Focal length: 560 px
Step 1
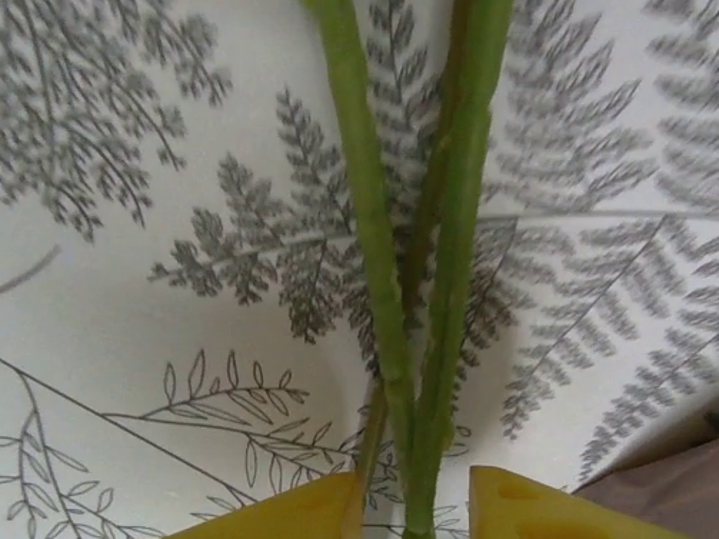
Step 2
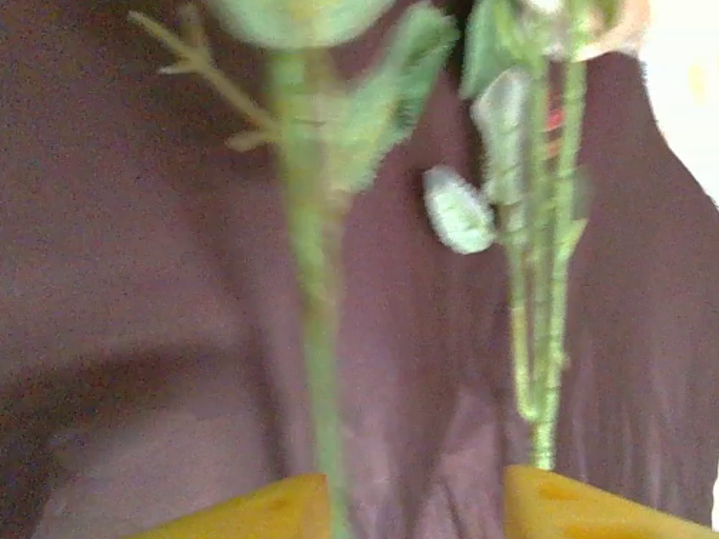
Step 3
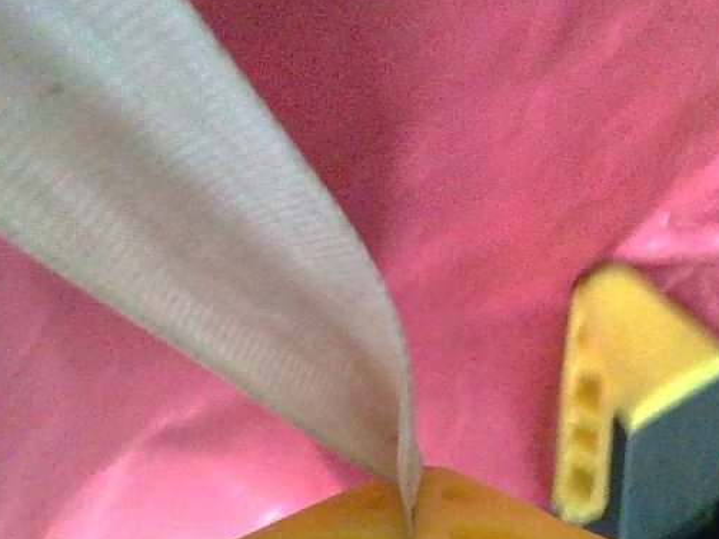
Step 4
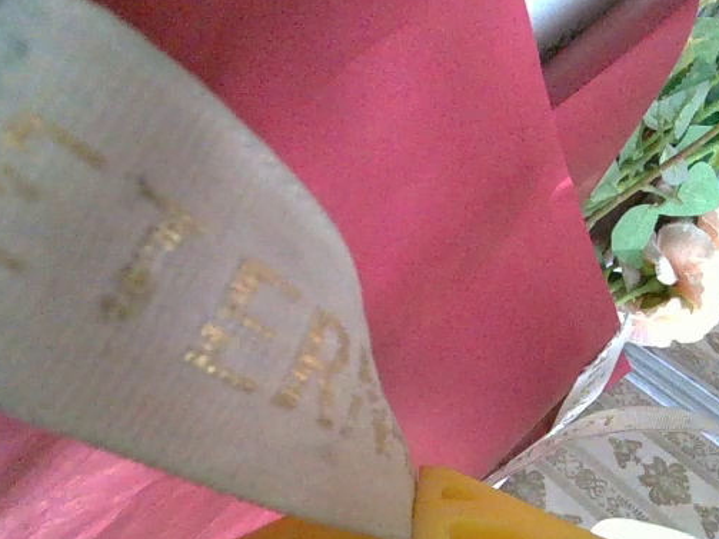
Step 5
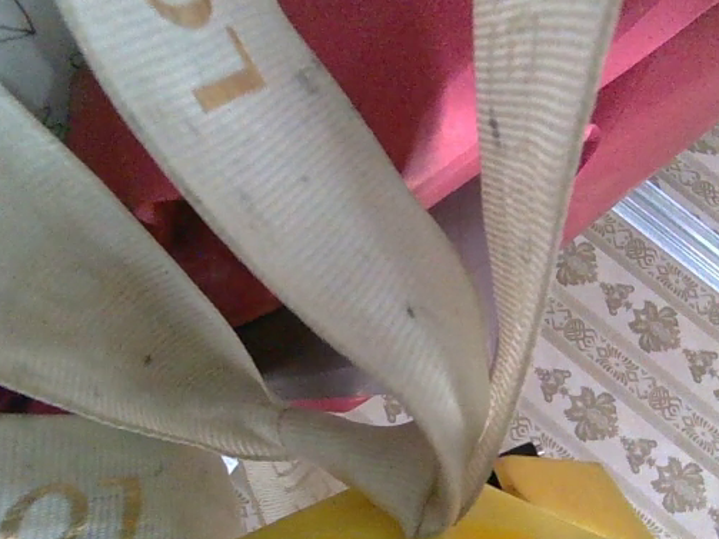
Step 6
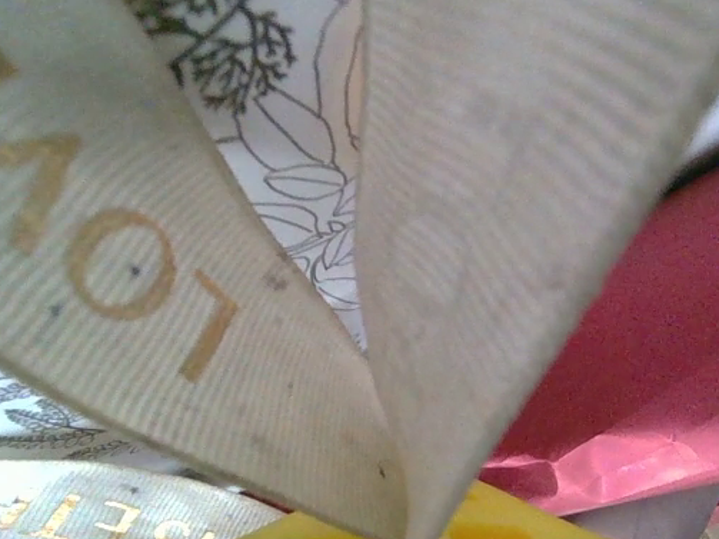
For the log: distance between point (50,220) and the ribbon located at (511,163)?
Approximately 3.5 cm.
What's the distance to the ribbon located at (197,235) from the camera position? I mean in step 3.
About 9.4 cm.
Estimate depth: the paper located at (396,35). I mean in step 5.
Its depth is about 7.3 cm.
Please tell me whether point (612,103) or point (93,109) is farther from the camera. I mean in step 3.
Point (612,103) is deeper.
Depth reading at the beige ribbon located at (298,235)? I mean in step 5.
Estimated at 6.4 cm.
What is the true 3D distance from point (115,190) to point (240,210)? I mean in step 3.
That's roughly 1.8 cm.
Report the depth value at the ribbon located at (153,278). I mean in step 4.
Roughly 5.2 cm.
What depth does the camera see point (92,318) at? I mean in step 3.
Around 9.9 cm.
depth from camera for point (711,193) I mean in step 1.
About 8.1 cm from the camera.
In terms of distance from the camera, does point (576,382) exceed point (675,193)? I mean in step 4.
No
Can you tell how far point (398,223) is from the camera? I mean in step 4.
Approximately 11.9 cm.
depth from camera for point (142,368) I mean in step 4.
It's 5.1 cm away.
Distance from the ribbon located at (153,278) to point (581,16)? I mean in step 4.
I'd say 16.0 cm.
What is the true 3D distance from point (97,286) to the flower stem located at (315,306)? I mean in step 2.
Somewhere around 4.9 cm.
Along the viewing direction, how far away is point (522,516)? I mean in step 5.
It's 7.0 cm away.
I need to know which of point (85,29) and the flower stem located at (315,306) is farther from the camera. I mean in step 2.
I think the flower stem located at (315,306).
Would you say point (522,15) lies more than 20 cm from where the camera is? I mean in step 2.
No
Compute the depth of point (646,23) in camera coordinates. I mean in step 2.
I'd say 16.3 cm.
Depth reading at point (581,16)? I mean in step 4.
16.4 cm from the camera.
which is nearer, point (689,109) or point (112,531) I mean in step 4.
Point (112,531) is closest.
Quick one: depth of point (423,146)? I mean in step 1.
I'd say 7.9 cm.
